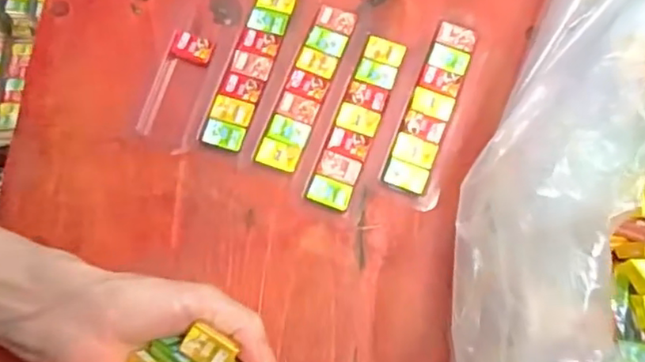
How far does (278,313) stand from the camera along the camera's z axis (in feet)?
1.173

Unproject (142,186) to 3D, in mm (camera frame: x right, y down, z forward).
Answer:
(-114, 3, 375)

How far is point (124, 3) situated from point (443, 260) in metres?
0.279

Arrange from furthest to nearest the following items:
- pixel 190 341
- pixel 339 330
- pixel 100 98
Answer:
pixel 100 98 → pixel 339 330 → pixel 190 341

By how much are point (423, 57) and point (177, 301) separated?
0.221 metres

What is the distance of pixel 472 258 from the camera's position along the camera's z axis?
29.1 cm

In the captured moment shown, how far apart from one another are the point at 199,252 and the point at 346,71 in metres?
0.149

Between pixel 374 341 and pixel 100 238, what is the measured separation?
7.07 inches

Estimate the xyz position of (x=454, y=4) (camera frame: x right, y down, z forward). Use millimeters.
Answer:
(91, -121, 404)

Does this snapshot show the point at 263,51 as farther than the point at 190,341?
Yes

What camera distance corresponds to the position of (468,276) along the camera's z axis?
0.952 ft

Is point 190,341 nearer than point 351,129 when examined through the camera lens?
Yes

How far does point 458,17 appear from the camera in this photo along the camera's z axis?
1.318 feet

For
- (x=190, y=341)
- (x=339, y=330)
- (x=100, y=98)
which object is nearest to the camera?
(x=190, y=341)

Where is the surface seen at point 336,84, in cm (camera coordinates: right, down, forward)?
(0.9, -6.2, 38.3)

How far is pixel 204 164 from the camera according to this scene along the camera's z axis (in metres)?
0.375

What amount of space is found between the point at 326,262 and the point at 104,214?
142mm

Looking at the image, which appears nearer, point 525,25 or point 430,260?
point 430,260

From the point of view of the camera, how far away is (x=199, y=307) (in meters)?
0.292

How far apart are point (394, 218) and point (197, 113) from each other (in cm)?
14.3

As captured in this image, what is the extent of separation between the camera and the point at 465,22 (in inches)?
15.78

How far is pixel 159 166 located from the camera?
37.7cm

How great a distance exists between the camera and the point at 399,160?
0.370m
